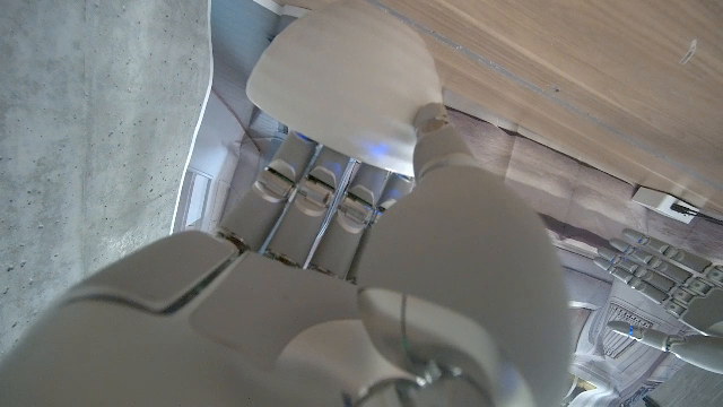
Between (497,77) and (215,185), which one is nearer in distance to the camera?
(497,77)

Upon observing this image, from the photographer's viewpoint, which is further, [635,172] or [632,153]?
[635,172]

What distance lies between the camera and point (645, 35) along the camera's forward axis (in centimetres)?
19.4

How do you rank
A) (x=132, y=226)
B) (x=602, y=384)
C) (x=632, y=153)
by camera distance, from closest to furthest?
1. (x=632, y=153)
2. (x=132, y=226)
3. (x=602, y=384)

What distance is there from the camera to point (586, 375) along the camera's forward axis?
0.900 m

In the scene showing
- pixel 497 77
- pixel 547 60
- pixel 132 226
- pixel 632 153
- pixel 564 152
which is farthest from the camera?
pixel 564 152

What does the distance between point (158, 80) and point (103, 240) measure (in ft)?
1.102

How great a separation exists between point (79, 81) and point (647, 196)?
4.427 ft

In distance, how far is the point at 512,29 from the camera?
260 millimetres

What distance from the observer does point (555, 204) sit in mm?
705

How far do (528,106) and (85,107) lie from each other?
775 millimetres

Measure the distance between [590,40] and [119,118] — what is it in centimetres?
70.4

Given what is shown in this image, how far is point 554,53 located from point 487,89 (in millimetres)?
236

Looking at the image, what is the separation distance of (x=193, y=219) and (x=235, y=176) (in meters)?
0.128

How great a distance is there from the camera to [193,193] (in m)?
0.545

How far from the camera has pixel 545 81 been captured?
1.140 ft

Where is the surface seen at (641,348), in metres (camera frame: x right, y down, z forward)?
(0.992, 0.449, 0.874)

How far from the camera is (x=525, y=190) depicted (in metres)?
0.679

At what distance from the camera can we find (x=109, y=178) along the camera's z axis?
489mm

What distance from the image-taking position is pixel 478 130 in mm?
654

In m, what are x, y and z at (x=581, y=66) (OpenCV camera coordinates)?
(0.243, -0.143, 0.271)

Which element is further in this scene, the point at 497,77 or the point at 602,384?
the point at 602,384

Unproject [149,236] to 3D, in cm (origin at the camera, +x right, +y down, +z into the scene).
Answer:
(-57.4, 7.0, 69.4)
